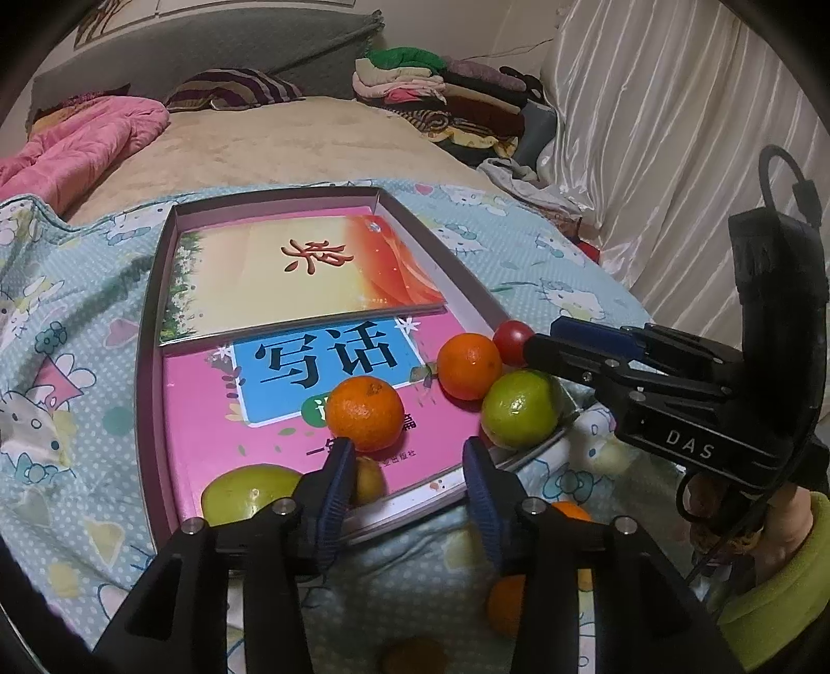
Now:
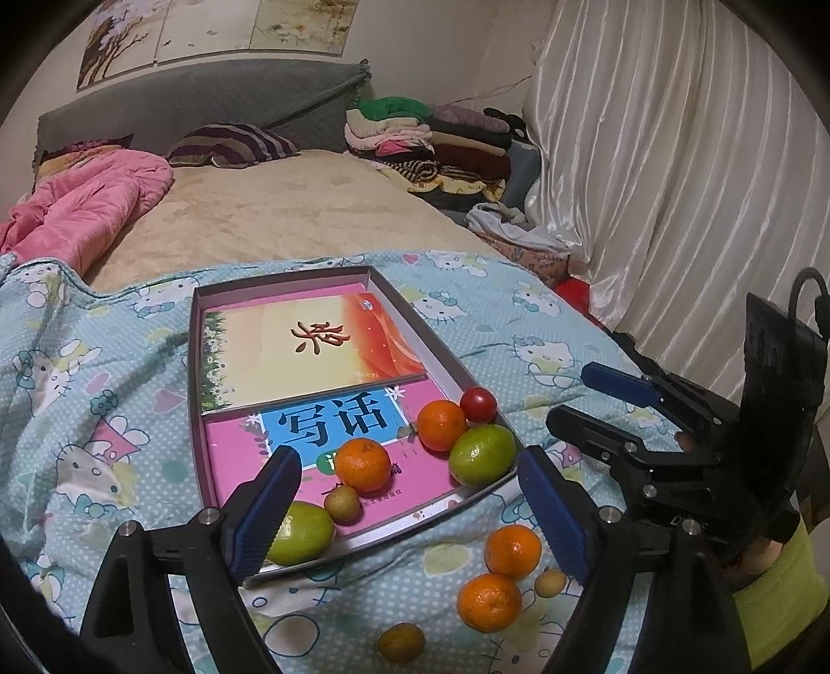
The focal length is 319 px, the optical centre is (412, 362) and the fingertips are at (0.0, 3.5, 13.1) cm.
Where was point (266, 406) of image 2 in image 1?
[241, 334]
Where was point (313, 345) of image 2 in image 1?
[306, 264]
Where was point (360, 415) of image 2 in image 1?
[363, 349]
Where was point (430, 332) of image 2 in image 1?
[452, 257]
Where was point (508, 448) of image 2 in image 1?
[557, 400]
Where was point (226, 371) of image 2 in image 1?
[196, 293]
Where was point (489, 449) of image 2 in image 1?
[538, 398]
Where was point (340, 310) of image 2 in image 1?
[342, 229]
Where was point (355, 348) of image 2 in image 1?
[359, 269]
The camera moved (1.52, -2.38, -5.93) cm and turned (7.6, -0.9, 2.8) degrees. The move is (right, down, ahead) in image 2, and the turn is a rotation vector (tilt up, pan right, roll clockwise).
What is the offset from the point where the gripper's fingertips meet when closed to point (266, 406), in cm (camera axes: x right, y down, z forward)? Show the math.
In image 1: (241, 334)
Lens distortion: too large to triangulate
Depth ≈ 23.6 cm
Right of the camera ≈ -11.7 cm
Down from the camera ≈ 3.5 cm
Offset = (right, down, depth) − fingertips = (-11.7, 3.5, 23.6) − (0.0, 3.5, 13.1) = (-11.7, 0.0, 10.5) cm
Between the fingers? no
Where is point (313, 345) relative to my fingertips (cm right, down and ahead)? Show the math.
In image 1: (306, 264)
Lens distortion: too large to triangulate
Depth ≈ 29.3 cm
Right of the camera ≈ -9.4 cm
Down from the camera ≈ -1.7 cm
Offset = (right, down, depth) − fingertips = (-9.4, -1.7, 29.3) − (0.0, 3.5, 13.1) = (-9.4, -5.2, 16.2) cm
Between the fingers? no
